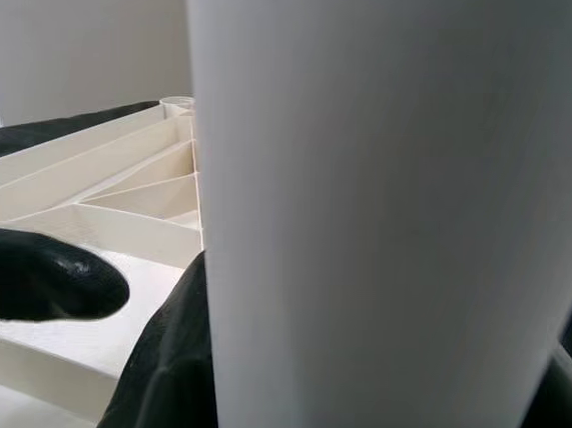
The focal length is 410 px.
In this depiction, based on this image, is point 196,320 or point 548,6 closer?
point 548,6

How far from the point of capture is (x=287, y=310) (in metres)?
0.060

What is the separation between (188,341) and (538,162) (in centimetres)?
5.6

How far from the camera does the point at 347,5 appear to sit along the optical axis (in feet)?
0.144

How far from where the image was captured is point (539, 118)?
0.155 feet

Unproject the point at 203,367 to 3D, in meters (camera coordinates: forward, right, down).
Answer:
(0.063, -0.013, 0.024)

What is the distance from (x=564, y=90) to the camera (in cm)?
4.6

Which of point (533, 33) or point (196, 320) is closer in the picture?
point (533, 33)

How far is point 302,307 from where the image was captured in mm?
59

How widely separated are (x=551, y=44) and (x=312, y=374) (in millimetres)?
54

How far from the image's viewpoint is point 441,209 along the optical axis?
51mm

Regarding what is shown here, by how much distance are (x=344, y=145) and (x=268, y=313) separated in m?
0.028

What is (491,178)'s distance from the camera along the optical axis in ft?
0.163

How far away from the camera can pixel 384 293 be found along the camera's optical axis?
2.21 inches

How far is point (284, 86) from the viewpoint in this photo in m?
0.049

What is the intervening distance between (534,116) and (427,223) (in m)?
0.018

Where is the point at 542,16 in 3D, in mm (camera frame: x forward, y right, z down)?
(43, 28, -22)

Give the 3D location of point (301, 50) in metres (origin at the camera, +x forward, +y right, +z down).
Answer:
(0.047, 0.002, -0.019)

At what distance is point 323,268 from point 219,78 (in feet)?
0.096
